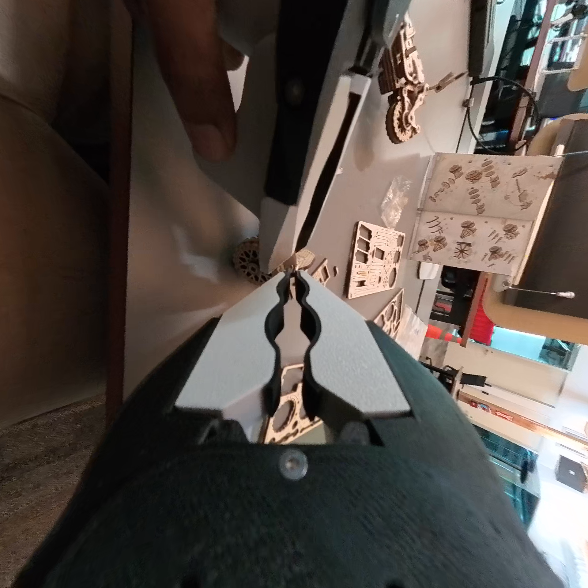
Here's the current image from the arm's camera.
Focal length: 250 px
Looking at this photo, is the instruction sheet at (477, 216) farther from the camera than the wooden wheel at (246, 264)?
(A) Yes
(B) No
A
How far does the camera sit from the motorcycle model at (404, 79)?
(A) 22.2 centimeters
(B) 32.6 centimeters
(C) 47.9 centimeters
A
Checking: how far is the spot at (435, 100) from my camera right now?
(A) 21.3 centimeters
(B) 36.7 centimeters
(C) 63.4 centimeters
B
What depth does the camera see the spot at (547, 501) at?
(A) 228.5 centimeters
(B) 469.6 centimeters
B
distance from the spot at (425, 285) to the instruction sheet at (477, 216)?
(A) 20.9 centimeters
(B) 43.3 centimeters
A
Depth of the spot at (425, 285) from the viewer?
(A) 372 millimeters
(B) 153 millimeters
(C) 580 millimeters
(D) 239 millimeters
C
